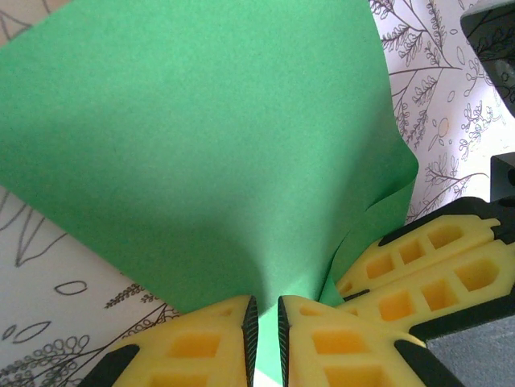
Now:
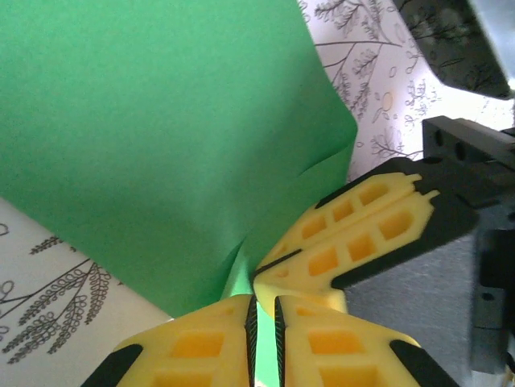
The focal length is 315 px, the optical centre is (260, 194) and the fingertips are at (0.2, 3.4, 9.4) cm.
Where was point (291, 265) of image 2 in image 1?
[360, 306]
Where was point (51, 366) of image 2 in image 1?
out of view
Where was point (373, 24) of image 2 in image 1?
[435, 49]
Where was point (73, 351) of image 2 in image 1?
out of view
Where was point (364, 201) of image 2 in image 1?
[435, 244]
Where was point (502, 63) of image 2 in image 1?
out of view
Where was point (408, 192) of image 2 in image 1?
[487, 238]
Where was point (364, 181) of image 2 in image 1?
[432, 220]
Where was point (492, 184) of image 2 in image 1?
out of view
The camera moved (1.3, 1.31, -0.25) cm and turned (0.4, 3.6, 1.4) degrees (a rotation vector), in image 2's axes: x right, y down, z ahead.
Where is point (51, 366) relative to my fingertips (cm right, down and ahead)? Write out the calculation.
In image 1: out of view, so can't triangulate
Estimated depth: about 7.5 cm
Right of the camera = (x - centre x) * depth / focal length = (51 - 260) * 7.5 / 315 = -5.0 cm
Down from the camera = (y - centre y) * depth / focal length = (366 - 194) * 7.5 / 315 = 4.1 cm
From the fingertips = (right, down, depth) - fingertips = (-5.0, 4.1, 7.5) - (0.2, 3.4, 9.4) = (-5.2, 0.7, -1.9) cm
Between the fingers? no
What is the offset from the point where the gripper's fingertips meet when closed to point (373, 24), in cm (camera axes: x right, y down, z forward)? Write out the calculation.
In image 1: (435, 49)
Lens distortion: small
Corrected for the turn = (435, 49) rotated by (-0.4, -3.6, -1.4) degrees = (406, 52)
Disparity in x = 406 - 373 = 33 px
Pixels from centre = 406 - 260 = 146 px
Depth = (focal length * move right - pixels from centre * move ahead) / disparity = (315 * 1.3 - 146 * (-0.25)) / 33 = (409.5 - (-36.5)) / 33 = 446 / 33 = 13.5 cm
Right of the camera = (x - centre x) * depth / focal length = (373 - 260) * 13.5 / 315 = 4.8 cm
Down from the camera = (y - centre y) * depth / focal length = (24 - 194) * 13.5 / 315 = -7.3 cm
From the fingertips = (right, down, depth) - fingertips = (4.8, -7.3, 13.5) - (0.2, 3.4, 9.4) = (4.6, -10.7, 4.1) cm
Between the fingers? no
